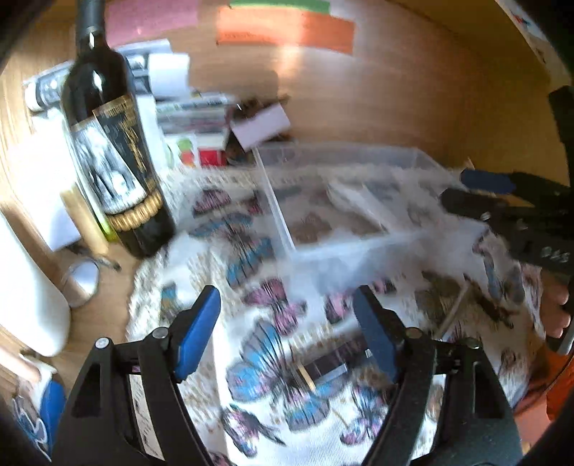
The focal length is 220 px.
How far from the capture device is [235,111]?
253 mm

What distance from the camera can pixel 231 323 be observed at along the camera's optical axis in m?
0.161

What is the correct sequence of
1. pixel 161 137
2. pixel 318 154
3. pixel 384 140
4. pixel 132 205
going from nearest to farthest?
pixel 132 205
pixel 161 137
pixel 318 154
pixel 384 140

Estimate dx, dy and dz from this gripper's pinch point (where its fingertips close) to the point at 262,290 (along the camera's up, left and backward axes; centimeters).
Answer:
(-1.6, 2.1, -5.4)

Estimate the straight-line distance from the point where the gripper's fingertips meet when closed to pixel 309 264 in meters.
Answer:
0.021

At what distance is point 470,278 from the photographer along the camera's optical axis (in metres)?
0.202

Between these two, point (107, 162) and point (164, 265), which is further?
point (164, 265)

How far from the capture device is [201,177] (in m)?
0.239

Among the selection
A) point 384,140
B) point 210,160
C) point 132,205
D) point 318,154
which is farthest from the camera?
point 384,140

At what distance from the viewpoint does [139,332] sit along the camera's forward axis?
14.3cm

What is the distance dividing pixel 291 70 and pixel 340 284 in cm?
30.0

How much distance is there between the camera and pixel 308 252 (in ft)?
0.420

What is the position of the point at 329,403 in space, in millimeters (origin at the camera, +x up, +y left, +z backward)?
(-124, -30, -121)

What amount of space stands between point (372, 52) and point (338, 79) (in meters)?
0.085

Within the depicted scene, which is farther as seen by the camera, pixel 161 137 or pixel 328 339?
pixel 161 137

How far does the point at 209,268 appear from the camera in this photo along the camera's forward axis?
0.195 m

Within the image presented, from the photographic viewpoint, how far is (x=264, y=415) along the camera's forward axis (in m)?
0.112

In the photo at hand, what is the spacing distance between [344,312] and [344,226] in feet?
0.354

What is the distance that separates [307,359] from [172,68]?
0.277 m

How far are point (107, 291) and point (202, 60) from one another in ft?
1.045

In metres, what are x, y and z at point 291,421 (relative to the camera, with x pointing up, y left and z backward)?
(-0.131, -0.003, -0.110)

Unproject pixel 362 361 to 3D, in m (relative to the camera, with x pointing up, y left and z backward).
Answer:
(-0.101, -0.058, -0.143)

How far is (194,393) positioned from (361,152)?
1.031 feet

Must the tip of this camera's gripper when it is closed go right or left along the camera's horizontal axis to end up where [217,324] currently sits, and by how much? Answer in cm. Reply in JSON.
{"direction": "left", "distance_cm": 5.5}

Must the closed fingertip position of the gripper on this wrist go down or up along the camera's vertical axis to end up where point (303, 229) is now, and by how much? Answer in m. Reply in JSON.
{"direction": "up", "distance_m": 0.037}

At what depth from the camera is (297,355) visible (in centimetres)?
14.7

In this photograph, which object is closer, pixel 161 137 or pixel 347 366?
pixel 347 366
